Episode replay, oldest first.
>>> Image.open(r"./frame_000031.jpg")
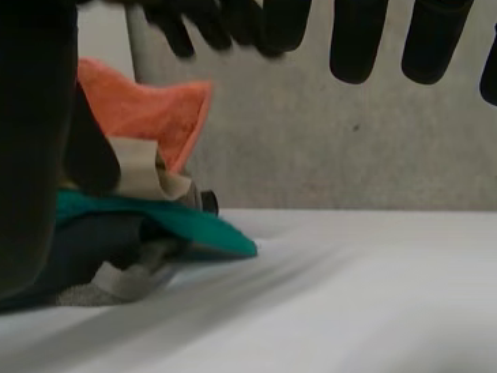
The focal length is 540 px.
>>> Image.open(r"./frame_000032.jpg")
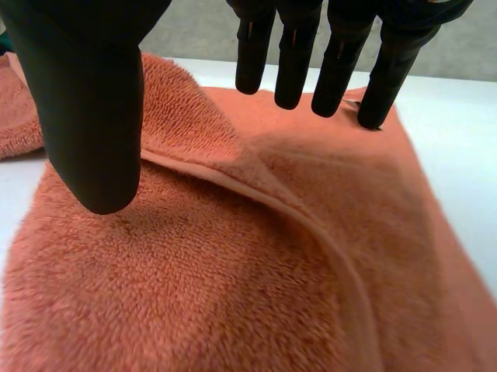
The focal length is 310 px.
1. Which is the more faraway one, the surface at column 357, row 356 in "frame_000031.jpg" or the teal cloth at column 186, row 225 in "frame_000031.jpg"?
The teal cloth at column 186, row 225 in "frame_000031.jpg"
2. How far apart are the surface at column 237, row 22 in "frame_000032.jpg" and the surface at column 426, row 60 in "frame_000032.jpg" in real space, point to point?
~0.329 metres
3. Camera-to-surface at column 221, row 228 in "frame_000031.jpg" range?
~0.436 metres
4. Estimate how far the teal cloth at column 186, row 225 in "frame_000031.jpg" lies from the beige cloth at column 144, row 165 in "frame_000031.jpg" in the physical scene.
~0.063 metres
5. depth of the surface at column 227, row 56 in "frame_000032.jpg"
~0.600 metres
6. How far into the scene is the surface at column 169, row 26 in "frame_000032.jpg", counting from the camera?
~0.623 metres
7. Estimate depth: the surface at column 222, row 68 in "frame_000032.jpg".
~0.557 metres
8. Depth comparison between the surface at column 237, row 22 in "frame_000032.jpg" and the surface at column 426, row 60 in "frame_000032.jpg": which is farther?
The surface at column 237, row 22 in "frame_000032.jpg"
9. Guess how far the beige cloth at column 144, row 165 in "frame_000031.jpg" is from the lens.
~0.380 metres
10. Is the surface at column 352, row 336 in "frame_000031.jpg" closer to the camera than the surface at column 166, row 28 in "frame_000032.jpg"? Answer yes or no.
Yes
